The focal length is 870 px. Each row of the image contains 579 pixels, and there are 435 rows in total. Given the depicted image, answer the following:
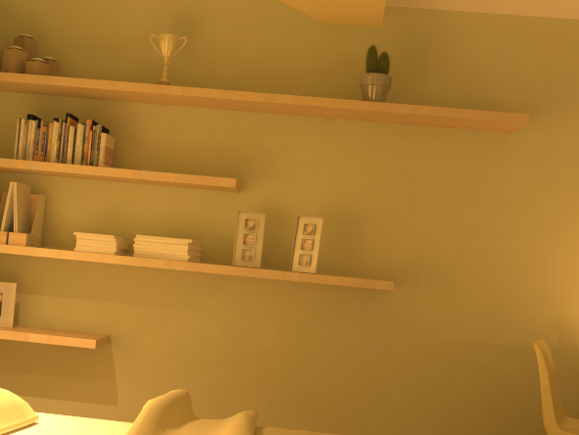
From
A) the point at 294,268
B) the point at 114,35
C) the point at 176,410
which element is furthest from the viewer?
the point at 114,35

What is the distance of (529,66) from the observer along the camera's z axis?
169 inches

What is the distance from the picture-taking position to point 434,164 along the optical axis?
4268 millimetres

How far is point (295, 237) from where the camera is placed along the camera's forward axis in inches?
161

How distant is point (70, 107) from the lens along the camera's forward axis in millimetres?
4313

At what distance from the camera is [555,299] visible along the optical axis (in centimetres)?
422

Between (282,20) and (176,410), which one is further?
(282,20)

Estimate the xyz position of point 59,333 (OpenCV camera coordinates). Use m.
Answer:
(-1.10, 0.55, 4.07)

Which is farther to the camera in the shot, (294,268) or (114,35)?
(114,35)

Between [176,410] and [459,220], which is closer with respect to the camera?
[176,410]

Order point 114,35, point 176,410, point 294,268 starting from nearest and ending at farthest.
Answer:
point 176,410, point 294,268, point 114,35

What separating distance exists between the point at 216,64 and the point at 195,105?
239mm

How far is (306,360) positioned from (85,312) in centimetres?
112

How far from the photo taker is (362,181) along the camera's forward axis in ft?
14.0

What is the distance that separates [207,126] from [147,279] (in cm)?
81

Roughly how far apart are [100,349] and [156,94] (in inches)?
50.5

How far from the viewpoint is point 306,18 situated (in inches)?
170

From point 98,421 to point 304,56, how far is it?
212cm

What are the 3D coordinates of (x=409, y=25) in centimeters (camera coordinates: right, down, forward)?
(57, -92, 431)

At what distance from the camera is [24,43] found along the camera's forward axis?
4182 millimetres

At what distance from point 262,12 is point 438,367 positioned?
1.93 metres

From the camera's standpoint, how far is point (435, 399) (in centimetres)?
420

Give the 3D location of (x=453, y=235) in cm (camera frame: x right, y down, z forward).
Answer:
(79, 9, 425)
